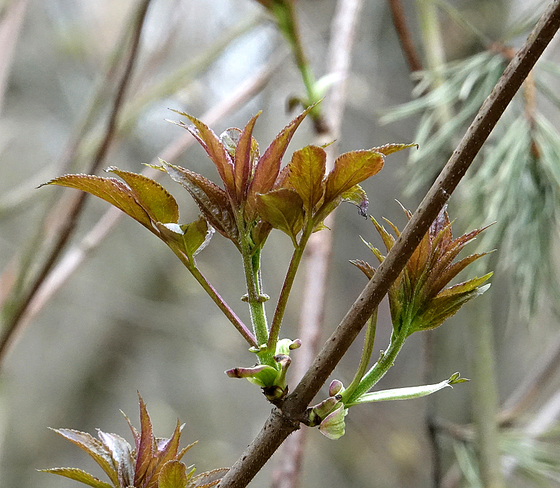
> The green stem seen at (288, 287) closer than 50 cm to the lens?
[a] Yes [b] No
a
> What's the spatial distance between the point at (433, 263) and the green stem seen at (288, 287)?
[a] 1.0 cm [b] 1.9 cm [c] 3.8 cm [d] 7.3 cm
c
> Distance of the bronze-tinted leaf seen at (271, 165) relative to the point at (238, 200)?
1.2 cm
